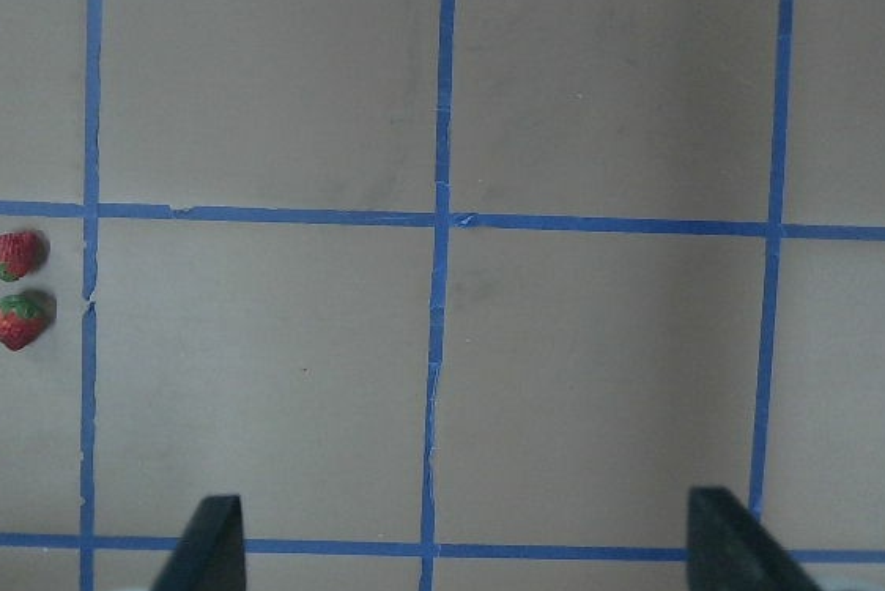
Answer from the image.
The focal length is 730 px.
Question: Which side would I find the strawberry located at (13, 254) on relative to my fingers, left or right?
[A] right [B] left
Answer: B

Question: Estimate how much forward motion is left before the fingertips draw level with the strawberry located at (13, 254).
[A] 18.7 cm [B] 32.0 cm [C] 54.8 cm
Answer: B

